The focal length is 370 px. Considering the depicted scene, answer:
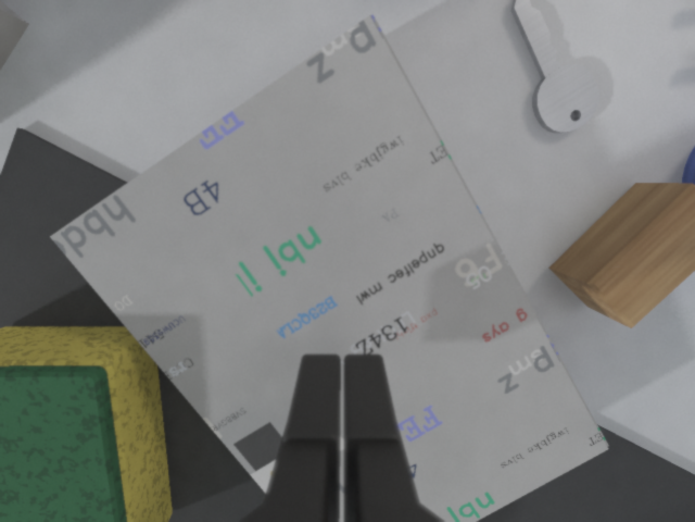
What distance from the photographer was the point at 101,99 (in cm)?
12.9

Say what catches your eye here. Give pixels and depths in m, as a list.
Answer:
- sponge (80,427): 0.111 m
- book (340,270): 0.118 m
- block (633,252): 0.122 m

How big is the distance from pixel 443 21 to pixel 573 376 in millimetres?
153

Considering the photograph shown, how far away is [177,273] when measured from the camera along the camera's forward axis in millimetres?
116

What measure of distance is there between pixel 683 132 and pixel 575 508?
0.17 meters

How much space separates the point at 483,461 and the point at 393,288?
76 mm

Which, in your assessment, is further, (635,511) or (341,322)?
(635,511)

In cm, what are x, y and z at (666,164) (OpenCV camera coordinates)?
(12.4, -3.7, 14.2)

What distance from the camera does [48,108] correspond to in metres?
0.13

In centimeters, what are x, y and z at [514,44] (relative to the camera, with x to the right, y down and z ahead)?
(5.9, -7.7, 13.0)

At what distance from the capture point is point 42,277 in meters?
0.14

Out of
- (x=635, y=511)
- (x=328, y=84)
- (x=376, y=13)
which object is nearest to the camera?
(x=328, y=84)

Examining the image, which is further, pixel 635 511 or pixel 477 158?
pixel 635 511

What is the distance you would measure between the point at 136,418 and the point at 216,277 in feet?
0.20

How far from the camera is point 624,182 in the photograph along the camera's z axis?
14.3 centimetres

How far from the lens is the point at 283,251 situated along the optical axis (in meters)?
0.12

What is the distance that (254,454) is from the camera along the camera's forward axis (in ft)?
0.43

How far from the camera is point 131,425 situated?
0.417 ft
